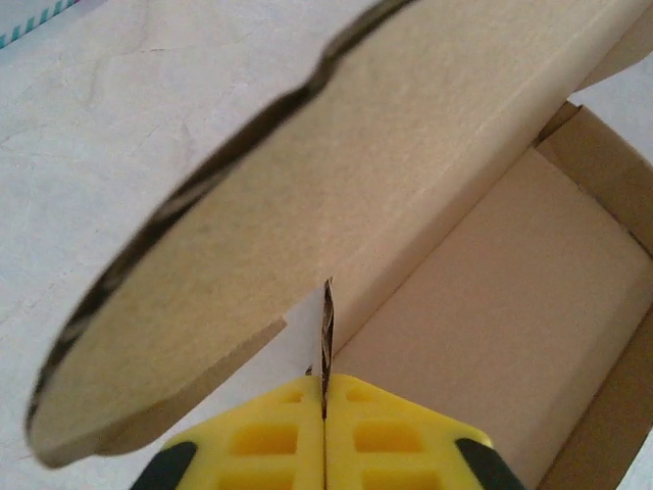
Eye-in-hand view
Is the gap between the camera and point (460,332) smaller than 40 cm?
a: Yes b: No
a
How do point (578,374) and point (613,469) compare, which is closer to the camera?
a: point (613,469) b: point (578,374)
a
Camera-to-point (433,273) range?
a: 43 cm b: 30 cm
b
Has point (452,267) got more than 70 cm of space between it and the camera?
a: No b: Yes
a
